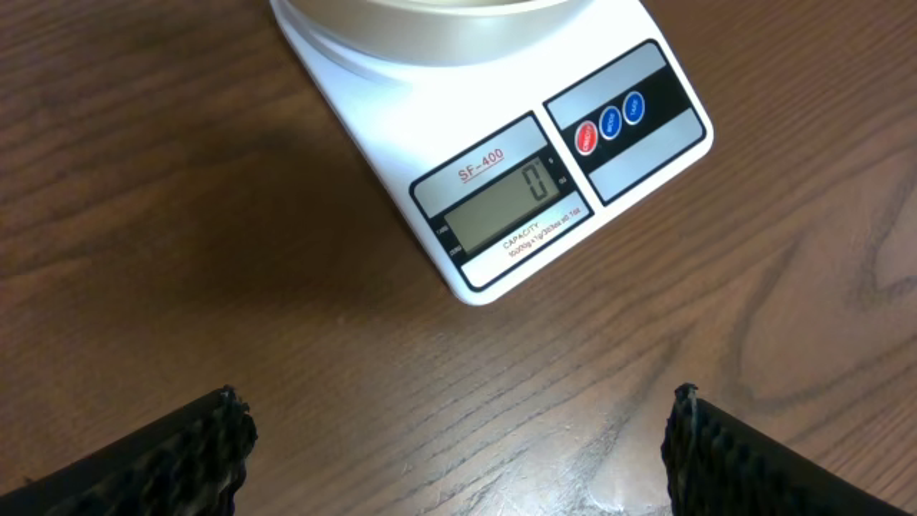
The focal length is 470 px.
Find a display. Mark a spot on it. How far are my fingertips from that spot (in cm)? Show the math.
Where the fingertips would meet: pixel (457, 423), depth ≈ 9.5 cm
Display: pixel (507, 201), depth ≈ 20.5 cm
Ahead = object depth - fingertip depth = 20.5 - 9.5 = 11.0 cm
Right of the fingertips ≈ 2.1 cm
Down from the fingertips ≈ -5.9 cm
Total distance = sqrt(ahead^2 + right^2 + down^2) = sqrt(11.0^2 + 2.1^2 + (-5.9)^2) = 12.7 cm
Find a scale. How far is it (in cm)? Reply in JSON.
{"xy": [520, 144], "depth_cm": 20.7}
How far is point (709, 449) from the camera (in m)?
0.09
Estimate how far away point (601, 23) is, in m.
0.22
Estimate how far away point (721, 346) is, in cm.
22.7
